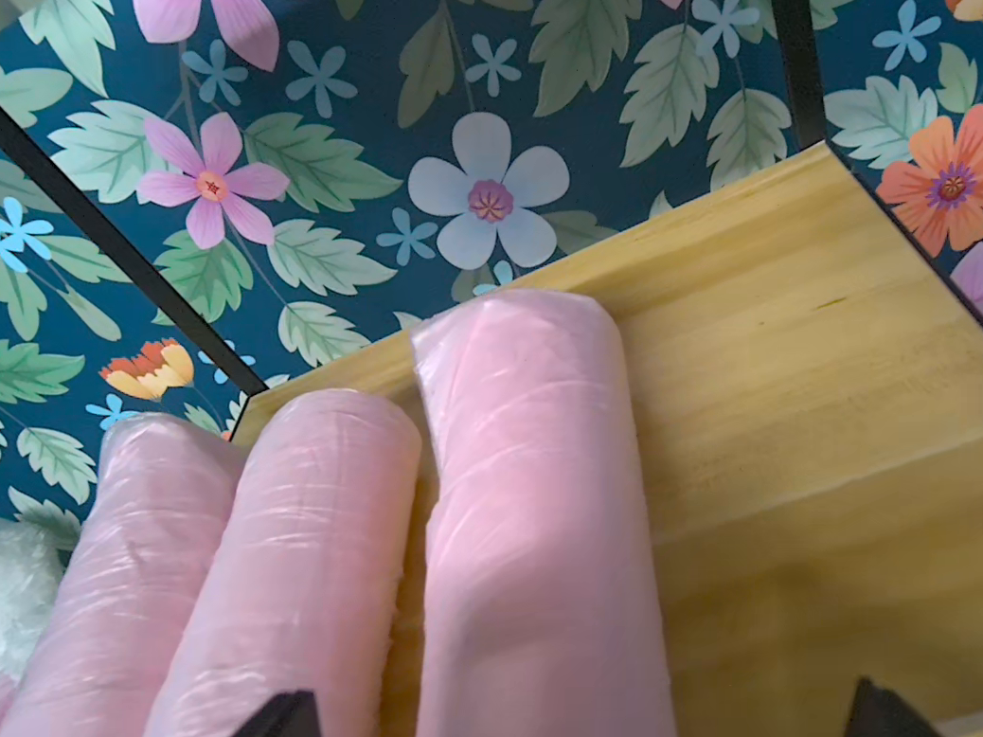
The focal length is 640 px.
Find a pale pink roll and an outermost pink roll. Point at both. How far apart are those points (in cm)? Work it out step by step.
Pale pink roll: pixel (298, 596), depth ≈ 15.0 cm
Outermost pink roll: pixel (550, 474), depth ≈ 14.7 cm
Offset across the image ≈ 6.6 cm
Depth offset = 15.0 - 14.7 = 0.3 cm
Straight-line distance = √(offset across the image² + depth offset²) = √(6.6² + 0.3²) = 6.6 cm
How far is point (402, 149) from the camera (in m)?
0.339
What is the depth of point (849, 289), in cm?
20.0
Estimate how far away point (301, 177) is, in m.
0.344
